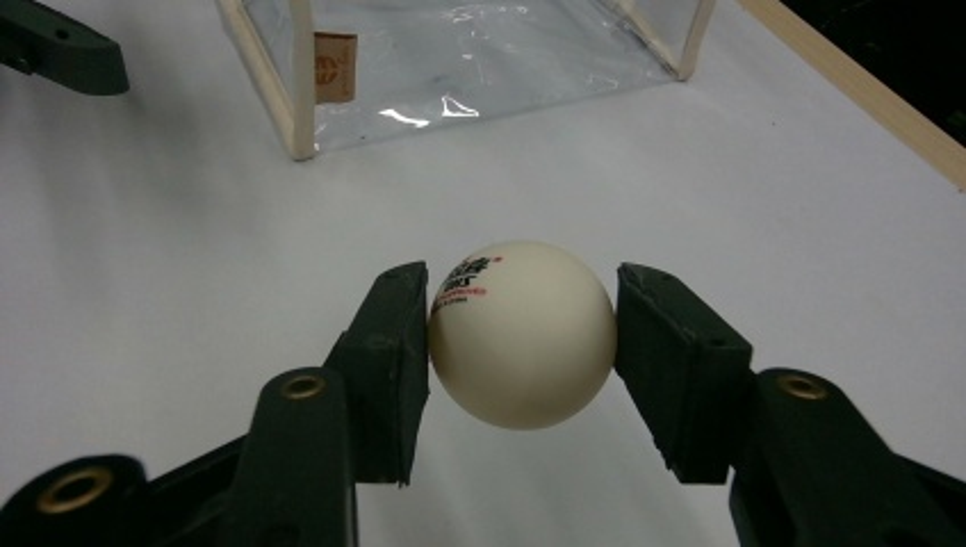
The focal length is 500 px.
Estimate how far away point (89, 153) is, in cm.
20.9
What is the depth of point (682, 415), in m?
0.070
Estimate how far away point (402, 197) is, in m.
0.225
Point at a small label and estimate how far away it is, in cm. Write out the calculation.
Location: (336, 53)
Edge pixels: (336, 35), (336, 101)
Size in the image = 101 - 35 = 66 px
True size ≈ 2.8 cm
Depth = focal length * true size / size in the image = 500 * 2.8 / 66 = 21.2 cm
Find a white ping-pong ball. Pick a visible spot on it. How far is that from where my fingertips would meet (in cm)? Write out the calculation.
Where the fingertips would meet: pixel (521, 301), depth ≈ 11.2 cm
White ping-pong ball: pixel (522, 333), depth ≈ 7.5 cm
Ahead = object depth - fingertip depth = 7.5 - 11.2 = -3.7 cm
Right of the fingertips ≈ -0.3 cm
Down from the fingertips ≈ 0.3 cm
Straight-line distance = sqrt(ahead^2 + right^2 + down^2) = sqrt((-3.7)^2 + (-0.3)^2 + 0.3^2) = 3.7 cm
